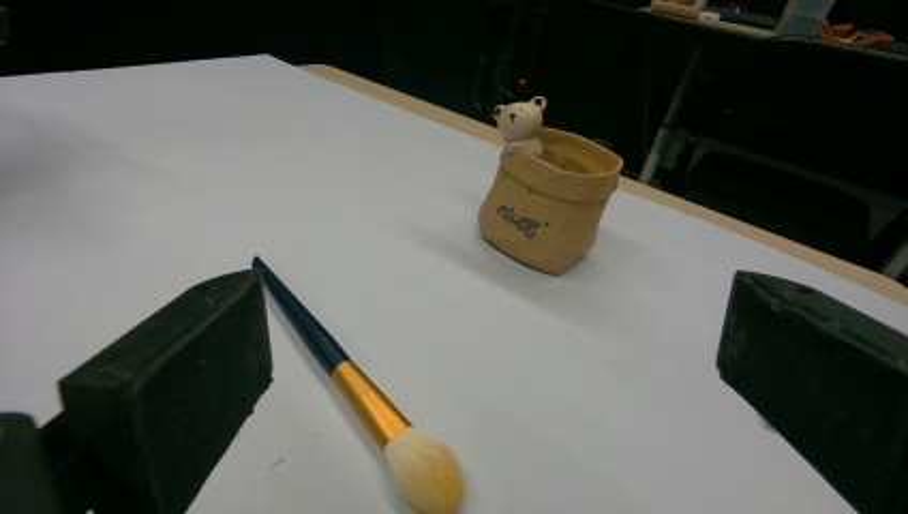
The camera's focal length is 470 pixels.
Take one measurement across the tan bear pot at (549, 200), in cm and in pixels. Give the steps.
Physical size: about 9.9 cm
Opposite edges: (509, 256), (564, 130)
Apparent size = sqrt((564 - 509)^2 + (256 - 130)^2) = 137 px
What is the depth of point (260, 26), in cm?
142.5
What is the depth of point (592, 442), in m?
0.22
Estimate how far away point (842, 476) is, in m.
0.07
